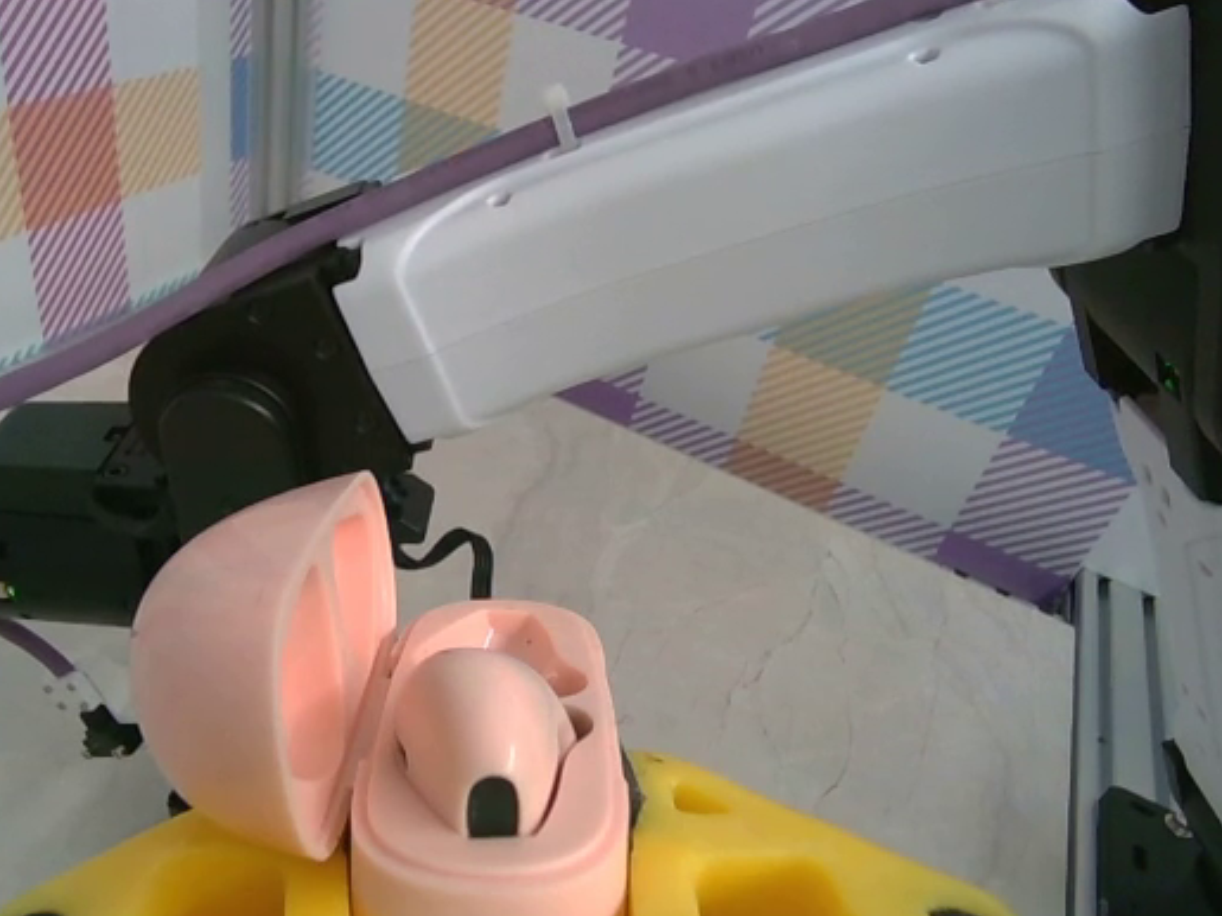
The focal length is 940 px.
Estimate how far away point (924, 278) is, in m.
0.208
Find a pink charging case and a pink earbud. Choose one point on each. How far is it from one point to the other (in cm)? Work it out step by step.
Pink charging case: at (271, 660), depth ≈ 5.8 cm
Pink earbud: at (482, 724), depth ≈ 6.3 cm
Difference across the image ≈ 1.4 cm
Depth difference = 6.3 - 5.8 = 0.5 cm
Straight-line distance = √(difference across the image² + depth difference²) = √(1.4² + 0.5²) = 1.5 cm
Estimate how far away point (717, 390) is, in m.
0.756
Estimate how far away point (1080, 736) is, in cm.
53.9
